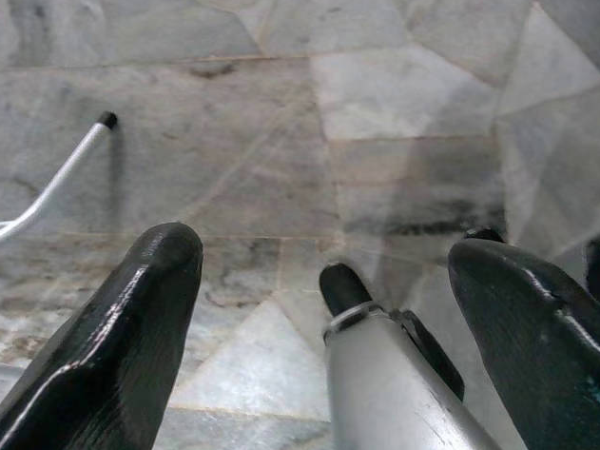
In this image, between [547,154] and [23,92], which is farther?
[23,92]

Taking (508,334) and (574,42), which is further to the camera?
(574,42)

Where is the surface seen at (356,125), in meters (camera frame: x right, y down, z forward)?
(0.096, -0.172, 0.658)

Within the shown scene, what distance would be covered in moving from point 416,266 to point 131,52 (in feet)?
2.103

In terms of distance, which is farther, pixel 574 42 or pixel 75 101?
pixel 75 101

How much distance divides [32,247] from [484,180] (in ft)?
2.722

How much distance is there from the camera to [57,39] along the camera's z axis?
2.389ft

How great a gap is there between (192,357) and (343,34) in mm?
625

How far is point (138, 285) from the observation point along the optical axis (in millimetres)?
67

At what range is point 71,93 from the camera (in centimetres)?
72.3

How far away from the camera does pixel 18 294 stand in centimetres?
73.7

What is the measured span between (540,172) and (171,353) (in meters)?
0.697

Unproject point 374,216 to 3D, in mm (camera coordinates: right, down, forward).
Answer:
(126, -15, 653)

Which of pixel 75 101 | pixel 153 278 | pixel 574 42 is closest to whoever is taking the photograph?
pixel 153 278

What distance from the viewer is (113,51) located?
0.712m

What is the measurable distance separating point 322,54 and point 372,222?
0.303m

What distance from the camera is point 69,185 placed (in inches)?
28.38

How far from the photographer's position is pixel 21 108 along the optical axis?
73.7 centimetres

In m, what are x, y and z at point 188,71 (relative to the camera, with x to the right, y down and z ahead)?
(-0.201, -0.277, 0.694)

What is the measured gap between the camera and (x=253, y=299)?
2.208 ft

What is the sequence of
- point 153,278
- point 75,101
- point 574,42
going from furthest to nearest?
1. point 75,101
2. point 574,42
3. point 153,278

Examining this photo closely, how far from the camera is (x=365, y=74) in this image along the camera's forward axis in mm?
656

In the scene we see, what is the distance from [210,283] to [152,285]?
0.636 metres
